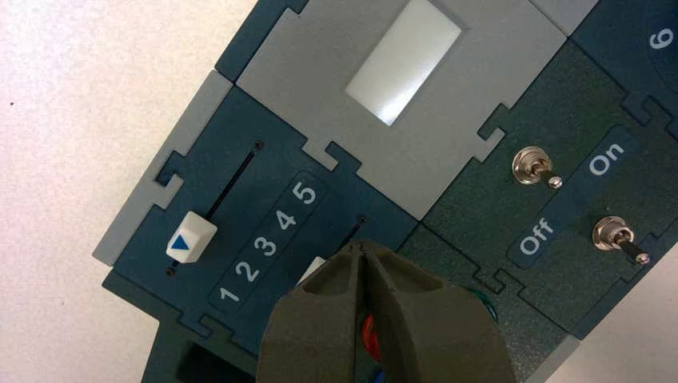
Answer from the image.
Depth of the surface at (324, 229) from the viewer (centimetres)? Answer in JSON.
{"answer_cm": 15.5}
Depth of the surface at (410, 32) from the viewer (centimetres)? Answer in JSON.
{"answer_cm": 14.1}
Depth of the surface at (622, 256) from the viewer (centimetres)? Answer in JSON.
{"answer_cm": 16.5}
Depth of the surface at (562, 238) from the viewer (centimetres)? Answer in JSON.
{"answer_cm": 16.2}
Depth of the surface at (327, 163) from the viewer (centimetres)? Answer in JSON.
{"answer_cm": 15.0}
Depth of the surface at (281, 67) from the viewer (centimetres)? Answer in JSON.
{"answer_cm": 14.1}
